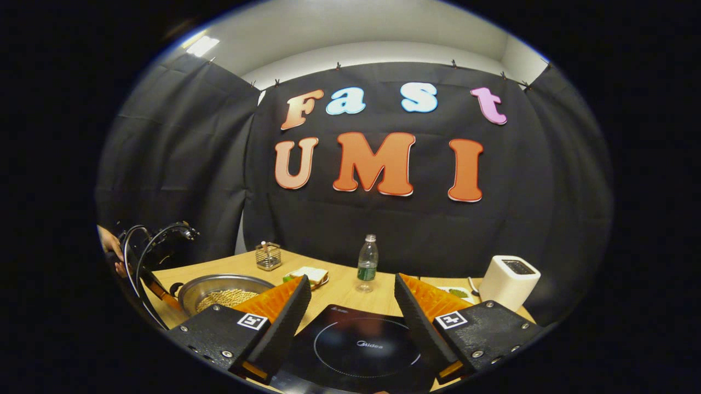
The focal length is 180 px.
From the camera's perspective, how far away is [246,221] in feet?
3.17

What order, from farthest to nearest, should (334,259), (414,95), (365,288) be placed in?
(334,259) → (414,95) → (365,288)

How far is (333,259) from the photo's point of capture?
2.762 feet

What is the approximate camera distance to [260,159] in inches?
35.82

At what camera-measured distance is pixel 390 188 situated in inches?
27.84

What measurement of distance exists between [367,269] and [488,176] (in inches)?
25.14

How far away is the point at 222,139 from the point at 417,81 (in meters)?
1.16

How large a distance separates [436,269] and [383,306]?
1.215 ft

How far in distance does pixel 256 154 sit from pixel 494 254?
1409 mm

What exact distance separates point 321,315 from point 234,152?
1.09 m

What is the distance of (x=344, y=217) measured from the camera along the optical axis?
80.6cm

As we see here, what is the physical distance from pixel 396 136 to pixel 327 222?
55.3 centimetres

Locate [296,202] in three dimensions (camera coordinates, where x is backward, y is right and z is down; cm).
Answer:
(-88.0, -28.7, 1.2)

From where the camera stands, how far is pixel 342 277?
62.5 centimetres

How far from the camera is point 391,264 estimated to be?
73.4cm

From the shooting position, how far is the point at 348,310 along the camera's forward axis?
0.34 meters

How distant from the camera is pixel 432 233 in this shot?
67.5 centimetres

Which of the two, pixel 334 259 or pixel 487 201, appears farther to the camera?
pixel 334 259

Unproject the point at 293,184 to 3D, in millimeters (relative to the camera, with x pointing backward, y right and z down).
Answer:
(-860, -294, -93)

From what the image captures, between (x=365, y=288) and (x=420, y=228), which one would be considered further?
(x=420, y=228)

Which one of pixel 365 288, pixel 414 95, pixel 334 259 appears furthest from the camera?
pixel 334 259

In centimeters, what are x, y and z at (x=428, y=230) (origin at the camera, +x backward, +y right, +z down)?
(-68.1, 32.8, 14.4)

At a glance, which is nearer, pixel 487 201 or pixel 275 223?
pixel 487 201
